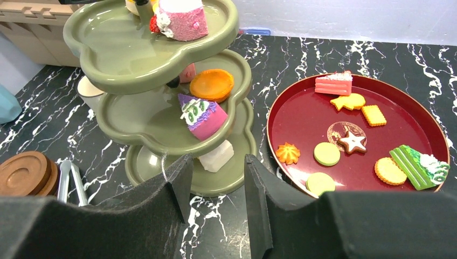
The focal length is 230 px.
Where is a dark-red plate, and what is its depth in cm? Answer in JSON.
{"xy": [306, 122], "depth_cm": 46.8}
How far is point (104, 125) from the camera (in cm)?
32.8
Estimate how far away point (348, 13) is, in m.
0.576
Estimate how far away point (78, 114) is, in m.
0.549
